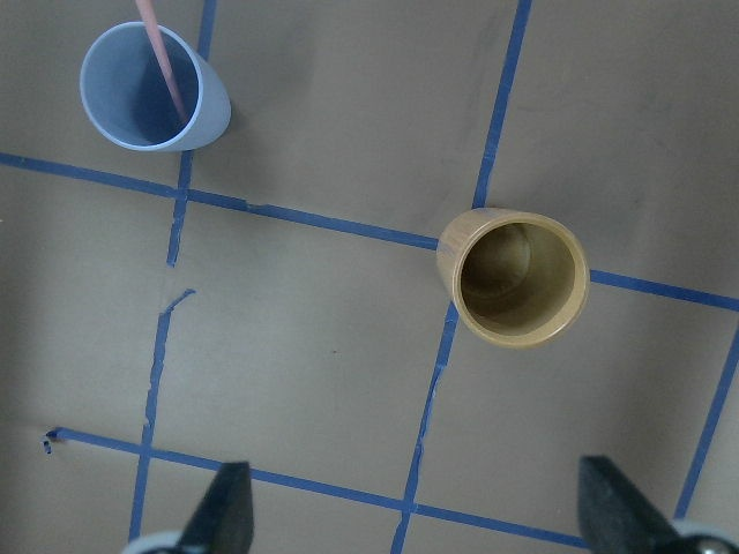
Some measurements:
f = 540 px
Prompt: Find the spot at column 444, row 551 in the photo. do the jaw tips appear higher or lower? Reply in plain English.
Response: The jaw tips are higher in the photo.

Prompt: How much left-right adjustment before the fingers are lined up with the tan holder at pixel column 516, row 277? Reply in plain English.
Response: To line the gripper up with the tan holder at pixel column 516, row 277, it needs to move 10.3 cm to the right.

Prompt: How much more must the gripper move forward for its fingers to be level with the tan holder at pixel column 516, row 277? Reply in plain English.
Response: The along-axis distance from the fingertips to the tan holder at pixel column 516, row 277 works out to 27.5 cm.

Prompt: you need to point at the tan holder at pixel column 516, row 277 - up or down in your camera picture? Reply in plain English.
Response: In the camera picture, the jaws need to travel toward the tan holder at pixel column 516, row 277 by going up.

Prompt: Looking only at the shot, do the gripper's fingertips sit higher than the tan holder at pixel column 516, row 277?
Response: No.

